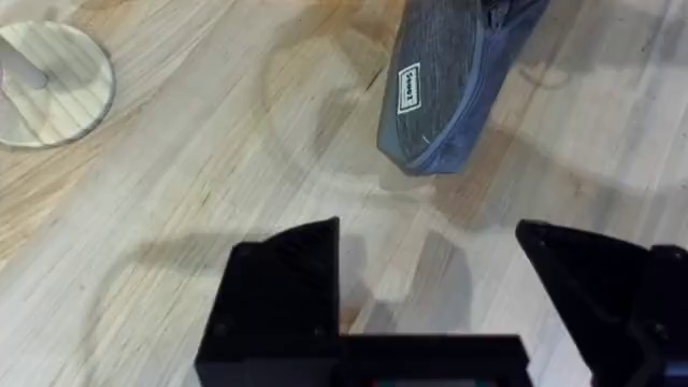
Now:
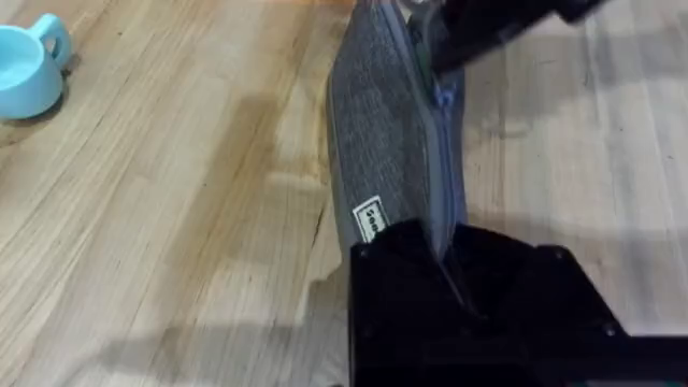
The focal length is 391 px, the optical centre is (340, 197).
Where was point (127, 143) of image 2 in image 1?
out of view
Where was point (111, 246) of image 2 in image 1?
[223, 39]
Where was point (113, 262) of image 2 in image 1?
[222, 51]
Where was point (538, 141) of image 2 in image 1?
[575, 81]
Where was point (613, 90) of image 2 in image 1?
[666, 64]
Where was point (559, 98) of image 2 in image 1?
[613, 53]
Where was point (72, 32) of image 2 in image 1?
out of view
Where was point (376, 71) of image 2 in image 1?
out of view
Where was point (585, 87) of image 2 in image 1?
[641, 52]
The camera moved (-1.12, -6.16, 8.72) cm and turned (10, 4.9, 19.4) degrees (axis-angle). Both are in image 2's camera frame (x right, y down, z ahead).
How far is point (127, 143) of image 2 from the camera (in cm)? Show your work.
Match in image 1: out of view, so can't triangulate
Estimated depth ~ 27.8 cm
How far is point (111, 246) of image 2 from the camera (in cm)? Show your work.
Match in image 1: (223, 39)
Lens distortion: small
With the camera's turn undone = (223, 39) rotated by (-10, -4.9, -19.4) degrees = (157, 161)
Disparity in y = 161 - 246 = -85 px
Pixels from centre = 161 - 197 = -36 px
Depth = (focal length * move down - pixels from centre * move ahead) / disparity = (391 * (-6.16) - (-36) * 8.72) / (-85) = (-2408.56 - (-313.92)) / (-85) = -2094.64 / (-85) = 24.6 cm
